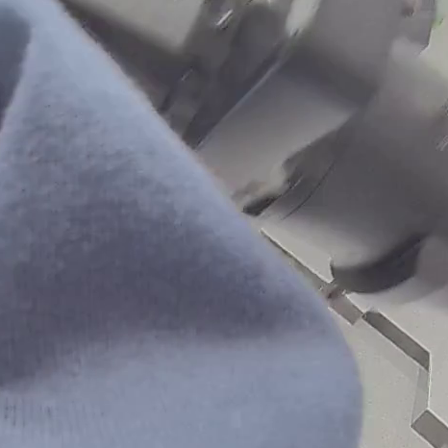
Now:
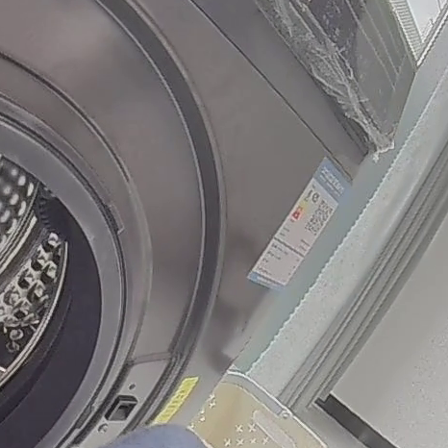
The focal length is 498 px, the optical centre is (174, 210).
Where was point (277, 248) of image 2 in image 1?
out of view
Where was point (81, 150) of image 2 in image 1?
out of view
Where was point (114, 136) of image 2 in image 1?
out of view
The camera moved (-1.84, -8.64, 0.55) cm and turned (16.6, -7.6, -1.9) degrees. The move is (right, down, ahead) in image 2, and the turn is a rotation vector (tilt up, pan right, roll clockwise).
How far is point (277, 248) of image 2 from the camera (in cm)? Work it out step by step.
Match in image 1: out of view, so can't triangulate
Depth by eye ≈ 38.3 cm
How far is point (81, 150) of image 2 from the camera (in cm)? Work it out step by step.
Match in image 1: out of view, so can't triangulate
Depth by eye ≈ 24.8 cm
